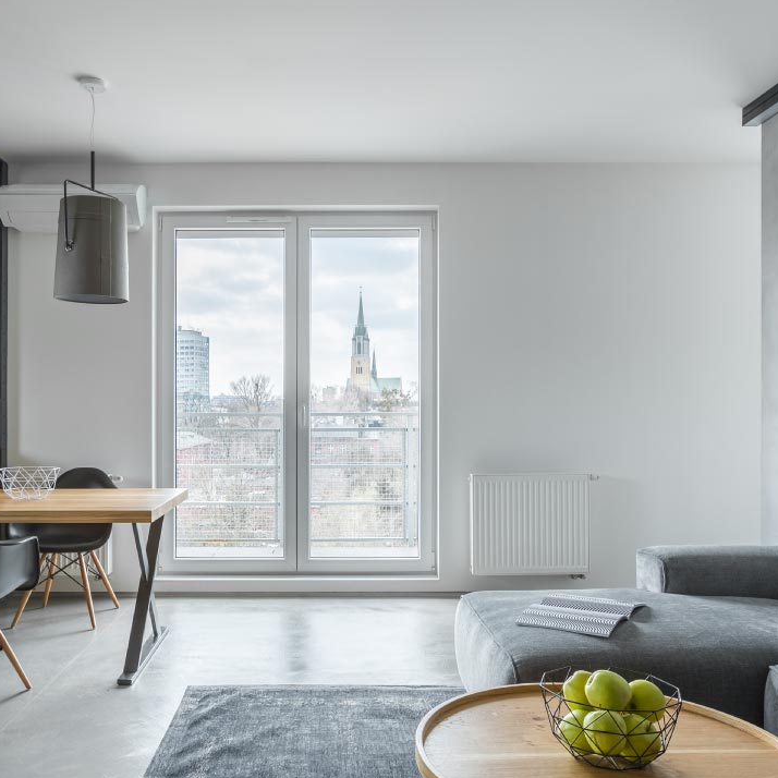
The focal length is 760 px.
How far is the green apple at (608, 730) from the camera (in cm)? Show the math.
Opposite edges: (582, 728), (628, 728)
Actual size ≈ 8.3 cm
Size in the image = 628 - 582 = 46 px
Depth = focal length * actual size / size in the image = 760 * 8.3 / 46 = 137.1 cm
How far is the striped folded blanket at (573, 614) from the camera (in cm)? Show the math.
Opposite edges: (517, 623), (645, 606)
Actual size ≈ 40.8 cm
Size in the image = sqrt((645 - 517)^2 + (623 - 606)^2) = 129 px
Depth = focal length * actual size / size in the image = 760 * 40.8 / 129 = 240.4 cm
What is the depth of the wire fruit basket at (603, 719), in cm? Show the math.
Opposite edges: (543, 702), (683, 702)
Actual size ≈ 25.7 cm
Size in the image = 683 - 543 = 140 px
Depth = focal length * actual size / size in the image = 760 * 25.7 / 140 = 139.5 cm
